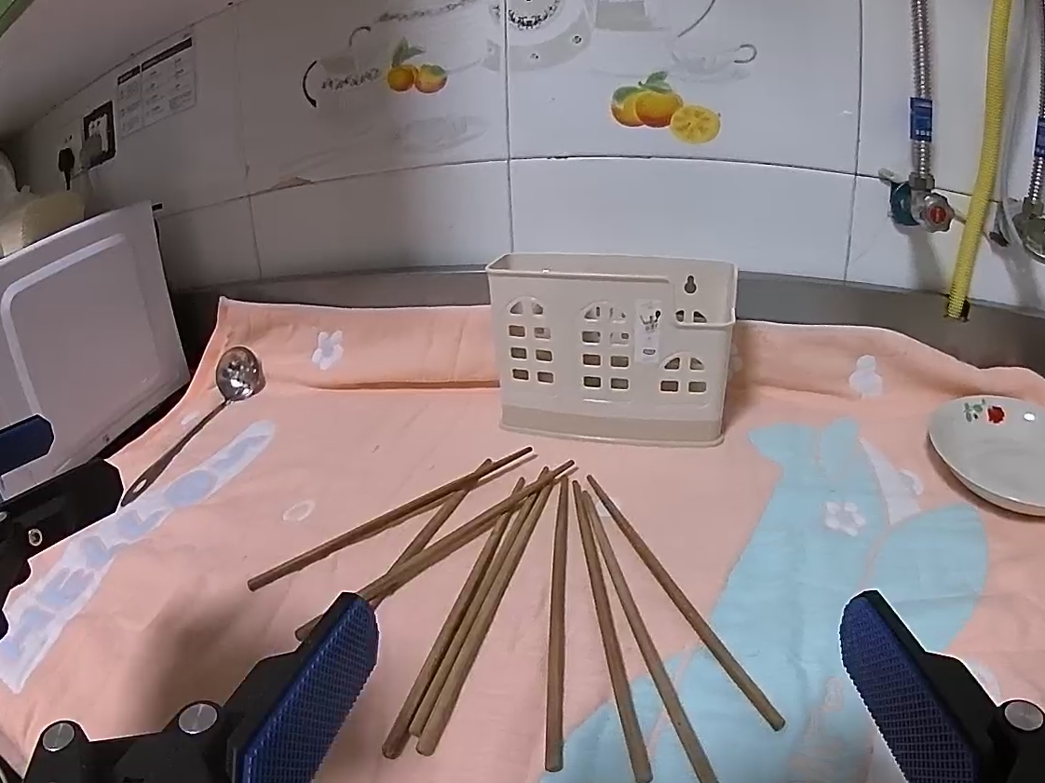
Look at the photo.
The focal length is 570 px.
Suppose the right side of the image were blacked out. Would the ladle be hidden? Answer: no
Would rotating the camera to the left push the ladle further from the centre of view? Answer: no
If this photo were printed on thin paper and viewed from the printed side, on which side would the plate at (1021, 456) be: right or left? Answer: right
